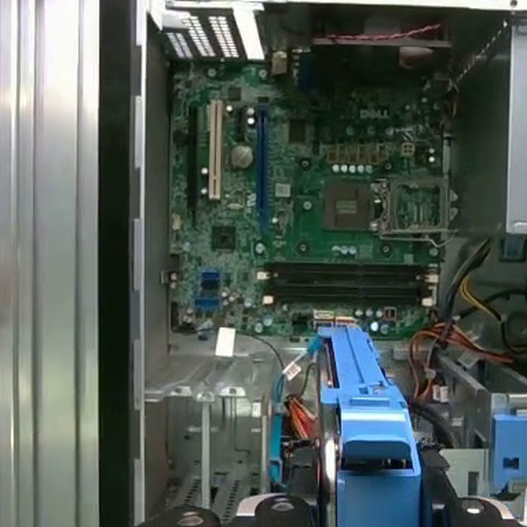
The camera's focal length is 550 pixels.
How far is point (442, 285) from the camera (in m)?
0.50
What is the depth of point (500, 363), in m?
0.47
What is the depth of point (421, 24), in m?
0.34
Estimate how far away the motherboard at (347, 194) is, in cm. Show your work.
Real size ≈ 24.5 cm
Edges: (171, 192), (451, 196)
Size in pixels = √((451 - 171)² + (196 - 192)²) = 280 px
Distance from the camera = focal length · real size / size in pixels = 550 · 24.5 / 280 = 48.1 cm
